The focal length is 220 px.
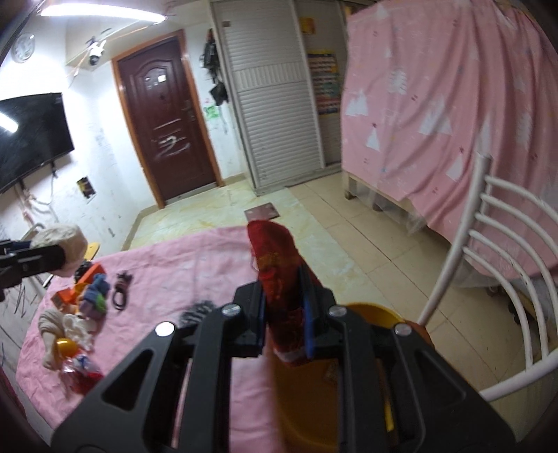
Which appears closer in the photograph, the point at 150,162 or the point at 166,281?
the point at 166,281

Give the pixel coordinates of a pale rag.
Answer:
(56, 328)

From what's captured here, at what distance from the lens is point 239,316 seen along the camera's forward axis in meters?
0.07

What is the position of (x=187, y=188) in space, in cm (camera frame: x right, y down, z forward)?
(-120.0, -39.3, 252.0)

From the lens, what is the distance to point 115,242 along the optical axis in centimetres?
161.1

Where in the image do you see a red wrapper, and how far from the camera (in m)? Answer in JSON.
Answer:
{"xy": [276, 265], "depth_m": 0.094}

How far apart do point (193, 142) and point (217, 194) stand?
70.9 cm

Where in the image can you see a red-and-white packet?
(78, 373)

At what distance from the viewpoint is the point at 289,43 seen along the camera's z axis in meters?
1.49

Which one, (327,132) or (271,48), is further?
(327,132)

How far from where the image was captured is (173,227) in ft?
6.49

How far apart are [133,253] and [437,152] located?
1.26m

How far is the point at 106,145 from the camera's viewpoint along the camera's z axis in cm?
173.3

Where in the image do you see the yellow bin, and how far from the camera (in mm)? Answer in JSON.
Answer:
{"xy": [370, 314], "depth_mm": 308}

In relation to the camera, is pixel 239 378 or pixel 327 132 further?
pixel 327 132

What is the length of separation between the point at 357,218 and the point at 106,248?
2154mm

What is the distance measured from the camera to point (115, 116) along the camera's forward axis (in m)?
1.71

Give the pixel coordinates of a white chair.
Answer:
[495, 265]

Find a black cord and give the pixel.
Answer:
(120, 288)

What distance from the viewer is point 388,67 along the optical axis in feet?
3.05

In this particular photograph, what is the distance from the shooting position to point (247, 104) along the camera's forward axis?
66.30 inches

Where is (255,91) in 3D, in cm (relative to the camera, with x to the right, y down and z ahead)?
(-24.3, -113.2, 164.6)

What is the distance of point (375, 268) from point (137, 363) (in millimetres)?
1265
